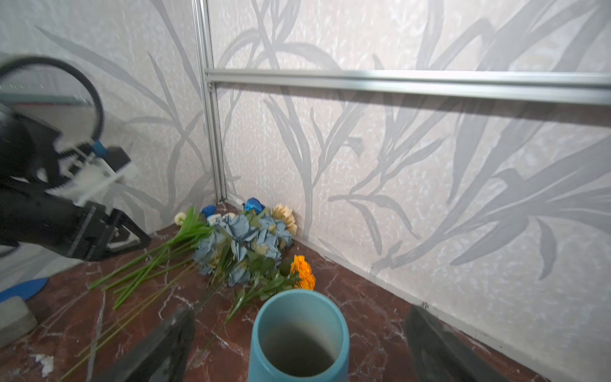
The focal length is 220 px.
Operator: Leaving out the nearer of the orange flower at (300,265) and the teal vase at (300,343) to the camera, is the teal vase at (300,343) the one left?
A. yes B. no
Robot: B. no
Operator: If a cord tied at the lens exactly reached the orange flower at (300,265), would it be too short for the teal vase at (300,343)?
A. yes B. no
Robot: B. no
